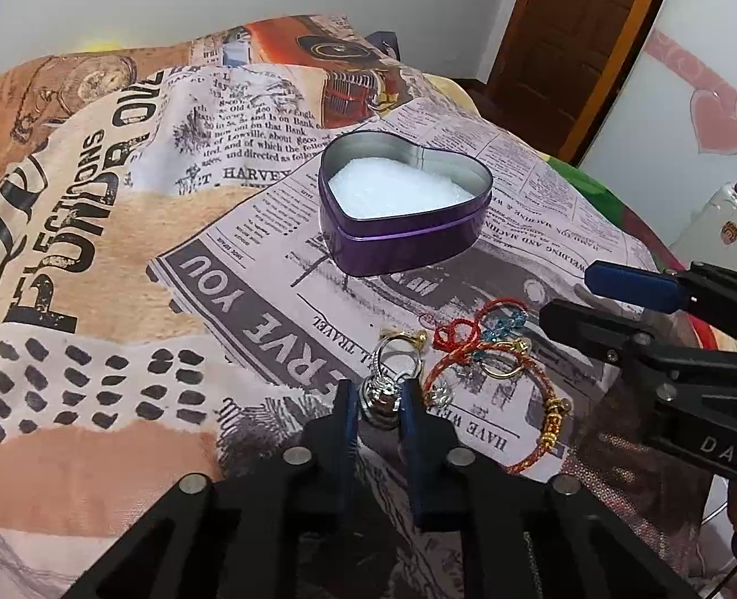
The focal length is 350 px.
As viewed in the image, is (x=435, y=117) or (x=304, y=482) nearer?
(x=304, y=482)

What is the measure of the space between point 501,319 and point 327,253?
94 millimetres

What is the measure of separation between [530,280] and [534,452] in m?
0.093

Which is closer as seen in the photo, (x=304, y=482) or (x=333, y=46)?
(x=304, y=482)

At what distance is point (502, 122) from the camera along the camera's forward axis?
65.34 inches

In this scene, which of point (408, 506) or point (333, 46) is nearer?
point (408, 506)

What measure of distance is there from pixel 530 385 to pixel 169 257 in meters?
0.186

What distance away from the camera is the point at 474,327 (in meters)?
0.144

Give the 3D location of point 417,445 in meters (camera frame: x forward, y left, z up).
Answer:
(0.084, -0.013, -0.038)

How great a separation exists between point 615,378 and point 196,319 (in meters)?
0.201

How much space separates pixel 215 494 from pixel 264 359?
74mm

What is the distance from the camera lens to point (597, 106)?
80.1 centimetres

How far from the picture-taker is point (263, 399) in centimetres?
11.6

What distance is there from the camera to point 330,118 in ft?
0.870

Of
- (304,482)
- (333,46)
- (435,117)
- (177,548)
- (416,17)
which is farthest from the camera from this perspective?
(416,17)

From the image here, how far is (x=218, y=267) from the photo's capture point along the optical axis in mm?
165

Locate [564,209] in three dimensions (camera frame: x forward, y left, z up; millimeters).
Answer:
(220, -146, 68)

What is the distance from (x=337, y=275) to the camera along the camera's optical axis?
16.9 centimetres

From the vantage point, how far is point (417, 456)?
0.262 ft

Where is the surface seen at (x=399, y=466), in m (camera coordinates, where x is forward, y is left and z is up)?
(0.110, -0.011, -0.058)

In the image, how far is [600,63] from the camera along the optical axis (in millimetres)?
1086

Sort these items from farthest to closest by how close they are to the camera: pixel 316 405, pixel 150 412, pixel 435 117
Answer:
pixel 435 117
pixel 316 405
pixel 150 412

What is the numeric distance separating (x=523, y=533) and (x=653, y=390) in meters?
0.059
